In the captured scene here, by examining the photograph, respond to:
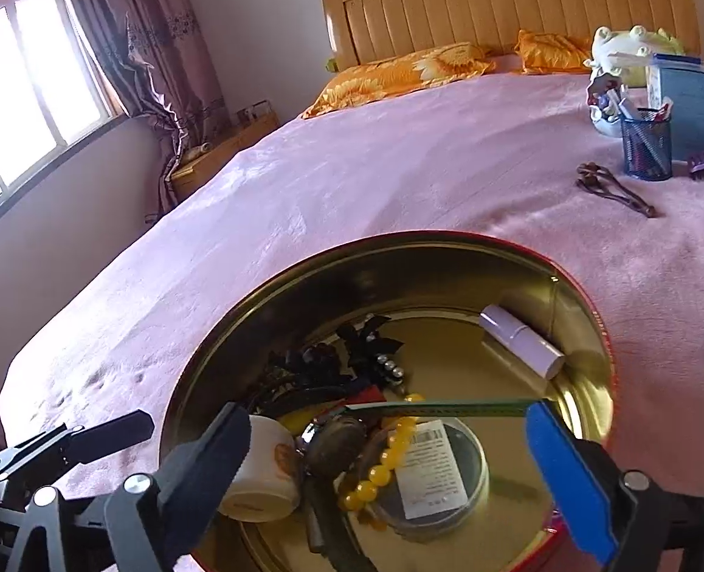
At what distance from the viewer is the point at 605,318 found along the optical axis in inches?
9.86

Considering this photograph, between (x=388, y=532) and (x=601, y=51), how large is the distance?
4.039ft

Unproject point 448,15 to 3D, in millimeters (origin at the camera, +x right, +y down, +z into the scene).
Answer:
(398, -1239, 1321)

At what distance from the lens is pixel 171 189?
6.028 feet

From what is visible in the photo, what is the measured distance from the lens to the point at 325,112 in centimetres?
136.3

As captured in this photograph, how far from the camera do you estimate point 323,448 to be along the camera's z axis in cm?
19.7

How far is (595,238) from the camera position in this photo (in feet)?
1.086

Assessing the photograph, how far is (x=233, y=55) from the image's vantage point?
2056 millimetres

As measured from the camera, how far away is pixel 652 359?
0.681ft

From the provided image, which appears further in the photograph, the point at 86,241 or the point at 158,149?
the point at 158,149

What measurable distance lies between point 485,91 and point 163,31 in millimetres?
2051

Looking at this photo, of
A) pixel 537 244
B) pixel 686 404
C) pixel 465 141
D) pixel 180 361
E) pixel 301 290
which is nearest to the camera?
pixel 686 404

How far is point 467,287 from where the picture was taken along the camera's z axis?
0.284m

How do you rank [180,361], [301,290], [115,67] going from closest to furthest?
[301,290] < [180,361] < [115,67]

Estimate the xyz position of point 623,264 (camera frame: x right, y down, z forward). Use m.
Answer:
(0.258, -0.024, 0.288)

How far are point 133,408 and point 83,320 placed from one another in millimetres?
440

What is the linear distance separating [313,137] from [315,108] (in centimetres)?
39.1

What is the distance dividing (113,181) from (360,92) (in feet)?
4.805

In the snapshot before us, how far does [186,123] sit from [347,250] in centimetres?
216.0

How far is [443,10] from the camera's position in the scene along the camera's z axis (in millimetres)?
1315

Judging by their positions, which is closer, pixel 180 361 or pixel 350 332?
pixel 350 332

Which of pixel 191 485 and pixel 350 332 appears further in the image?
pixel 350 332

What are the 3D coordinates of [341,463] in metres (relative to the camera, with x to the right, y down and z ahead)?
(-0.008, 0.101, 0.197)
